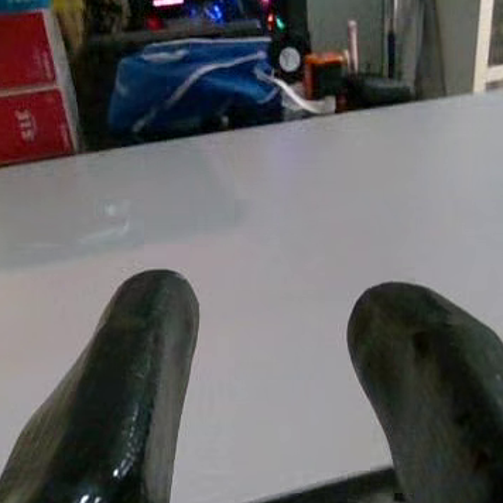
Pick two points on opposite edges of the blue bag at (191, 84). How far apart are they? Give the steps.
True span ≈ 26.4 cm
Opposite edges: (112, 94), (271, 75)
Span in the image = √((271 − 112)² + (94 − 75)²) = 160 px
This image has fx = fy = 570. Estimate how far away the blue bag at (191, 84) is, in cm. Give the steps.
Depth = focal length × true span / span in the image = 570 × 26.4 / 160 = 94.0 cm
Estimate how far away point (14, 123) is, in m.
0.846
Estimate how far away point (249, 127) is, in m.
0.977
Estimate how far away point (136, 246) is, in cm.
52.2
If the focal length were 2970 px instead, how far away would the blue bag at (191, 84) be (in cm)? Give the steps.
Depth = focal length × true span / span in the image = 2970 × 26.4 / 160 = 490.1 cm
